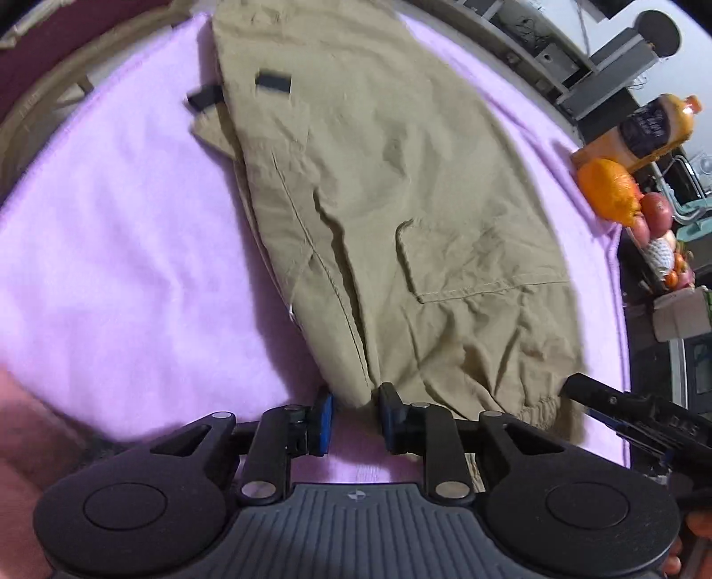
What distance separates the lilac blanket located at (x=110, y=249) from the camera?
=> 0.142 m
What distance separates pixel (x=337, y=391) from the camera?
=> 0.143 m
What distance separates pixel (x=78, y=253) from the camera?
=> 0.132 m
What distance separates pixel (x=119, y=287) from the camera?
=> 0.140 m
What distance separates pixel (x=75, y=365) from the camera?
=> 0.119 m
